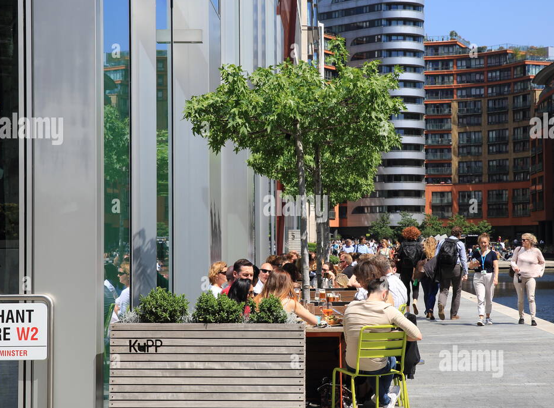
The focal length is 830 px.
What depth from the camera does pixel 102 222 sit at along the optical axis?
23.2 ft

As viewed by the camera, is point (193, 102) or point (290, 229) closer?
point (193, 102)

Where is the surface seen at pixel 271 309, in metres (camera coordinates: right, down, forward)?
(-0.05, 0.86, 6.73)

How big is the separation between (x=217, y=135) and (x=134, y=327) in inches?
187

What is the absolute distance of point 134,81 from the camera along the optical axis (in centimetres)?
881

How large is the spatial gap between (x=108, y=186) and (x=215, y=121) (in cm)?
353

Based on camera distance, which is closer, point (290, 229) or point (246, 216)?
point (246, 216)

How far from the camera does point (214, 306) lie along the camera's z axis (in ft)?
21.9

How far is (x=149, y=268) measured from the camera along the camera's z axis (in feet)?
29.5

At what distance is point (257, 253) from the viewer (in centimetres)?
2256

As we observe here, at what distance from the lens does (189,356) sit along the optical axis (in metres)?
6.59

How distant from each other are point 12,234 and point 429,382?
5153mm

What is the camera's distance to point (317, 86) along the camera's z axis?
1104 centimetres

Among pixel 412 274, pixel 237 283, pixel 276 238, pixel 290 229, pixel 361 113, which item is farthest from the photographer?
pixel 290 229

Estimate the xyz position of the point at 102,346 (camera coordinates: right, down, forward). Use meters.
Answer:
(-1.49, 1.21, 7.08)

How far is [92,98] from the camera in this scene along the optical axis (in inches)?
274

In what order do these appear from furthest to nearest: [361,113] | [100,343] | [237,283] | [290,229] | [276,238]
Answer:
[290,229] → [276,238] → [361,113] → [237,283] → [100,343]

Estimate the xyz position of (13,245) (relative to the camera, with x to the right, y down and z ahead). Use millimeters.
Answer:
(-2191, 345, 6976)

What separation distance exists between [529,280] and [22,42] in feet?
39.8

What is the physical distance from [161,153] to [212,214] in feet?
9.64

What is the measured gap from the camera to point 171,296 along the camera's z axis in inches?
269

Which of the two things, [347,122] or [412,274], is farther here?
[412,274]

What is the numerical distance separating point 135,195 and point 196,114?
2679 mm
